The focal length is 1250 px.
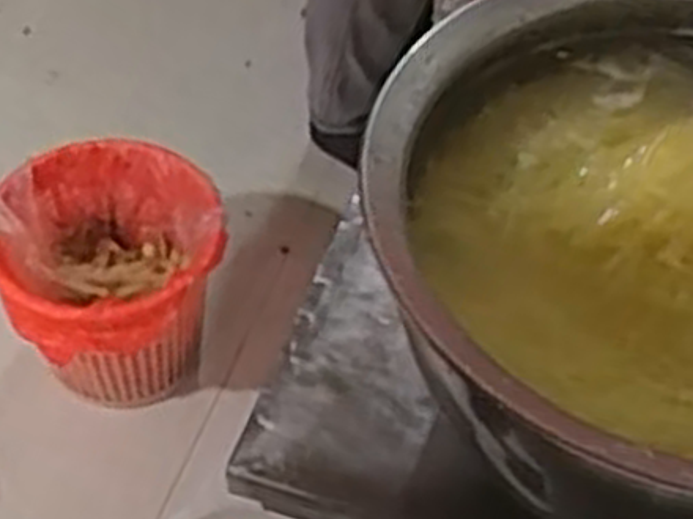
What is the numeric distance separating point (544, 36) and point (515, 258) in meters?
0.115

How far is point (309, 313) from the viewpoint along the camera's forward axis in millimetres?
650

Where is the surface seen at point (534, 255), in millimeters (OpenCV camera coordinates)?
(80, -2, 534)

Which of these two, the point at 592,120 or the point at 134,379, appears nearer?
the point at 592,120

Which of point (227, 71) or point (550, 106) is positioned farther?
point (227, 71)

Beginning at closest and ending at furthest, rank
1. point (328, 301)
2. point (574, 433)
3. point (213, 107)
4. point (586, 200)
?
point (574, 433)
point (586, 200)
point (328, 301)
point (213, 107)

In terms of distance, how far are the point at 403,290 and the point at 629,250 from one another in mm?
115

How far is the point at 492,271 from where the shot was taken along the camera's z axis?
20.65 inches

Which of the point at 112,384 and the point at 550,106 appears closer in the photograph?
the point at 550,106

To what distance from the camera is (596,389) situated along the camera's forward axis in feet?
1.593

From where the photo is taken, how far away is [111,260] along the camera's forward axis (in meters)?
1.498

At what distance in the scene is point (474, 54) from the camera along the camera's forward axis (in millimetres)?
566

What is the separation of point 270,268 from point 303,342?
1.012 metres

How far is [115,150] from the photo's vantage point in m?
1.464

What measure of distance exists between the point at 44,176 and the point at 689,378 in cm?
110.7

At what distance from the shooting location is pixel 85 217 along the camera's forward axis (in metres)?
1.508

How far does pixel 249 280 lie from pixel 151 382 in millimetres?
209

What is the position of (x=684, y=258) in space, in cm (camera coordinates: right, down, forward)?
(14.0, 0.0, 52.2)

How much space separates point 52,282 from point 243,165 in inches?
17.54

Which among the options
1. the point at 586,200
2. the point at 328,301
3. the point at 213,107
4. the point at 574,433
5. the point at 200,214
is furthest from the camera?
the point at 213,107

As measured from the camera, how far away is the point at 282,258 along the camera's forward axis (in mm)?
1656

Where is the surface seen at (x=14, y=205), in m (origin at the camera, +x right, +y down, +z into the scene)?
(-0.374, -0.061, 1.420)

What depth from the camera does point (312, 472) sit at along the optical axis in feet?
1.953
